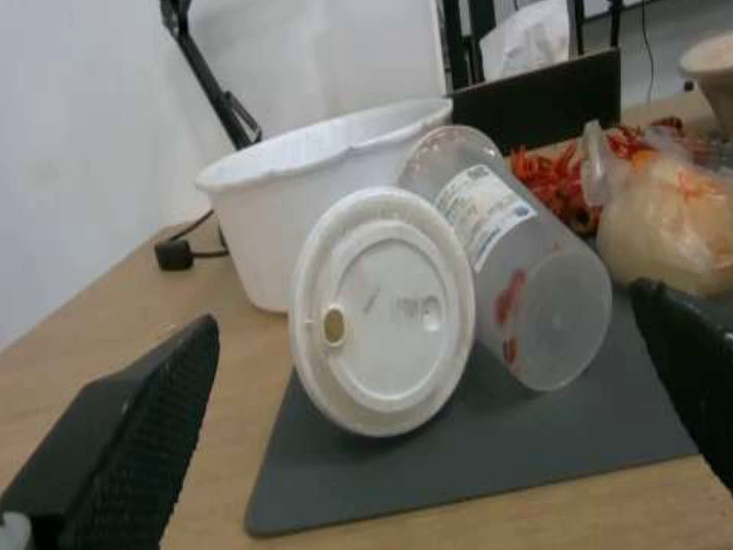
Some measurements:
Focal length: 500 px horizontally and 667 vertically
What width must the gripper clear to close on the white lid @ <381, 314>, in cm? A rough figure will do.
9 centimetres

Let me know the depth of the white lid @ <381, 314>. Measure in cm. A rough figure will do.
23 centimetres

